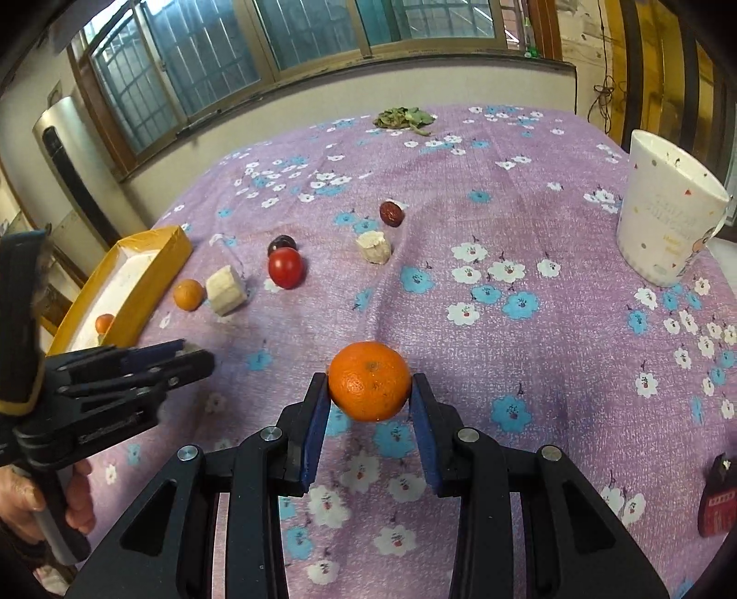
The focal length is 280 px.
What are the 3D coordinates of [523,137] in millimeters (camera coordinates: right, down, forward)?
(241, -261, 327)

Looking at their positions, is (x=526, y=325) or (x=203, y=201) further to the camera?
(x=203, y=201)

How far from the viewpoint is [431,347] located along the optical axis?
6.53 inches

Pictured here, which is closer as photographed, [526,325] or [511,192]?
[526,325]

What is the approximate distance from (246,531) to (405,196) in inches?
11.31

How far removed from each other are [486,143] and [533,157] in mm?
75

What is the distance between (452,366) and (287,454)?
0.110 m

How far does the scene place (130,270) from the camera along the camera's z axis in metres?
0.353

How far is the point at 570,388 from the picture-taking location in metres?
0.125

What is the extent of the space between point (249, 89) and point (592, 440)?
1.668 m

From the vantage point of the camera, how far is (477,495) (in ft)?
0.172

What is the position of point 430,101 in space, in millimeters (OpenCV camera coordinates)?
(271, -861, 935)

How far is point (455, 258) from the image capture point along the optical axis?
0.675 ft

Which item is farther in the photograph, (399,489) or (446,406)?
(399,489)

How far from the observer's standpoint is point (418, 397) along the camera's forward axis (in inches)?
4.01

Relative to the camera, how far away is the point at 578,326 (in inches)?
5.71

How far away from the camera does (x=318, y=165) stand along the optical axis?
385 millimetres

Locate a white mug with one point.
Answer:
[663, 207]
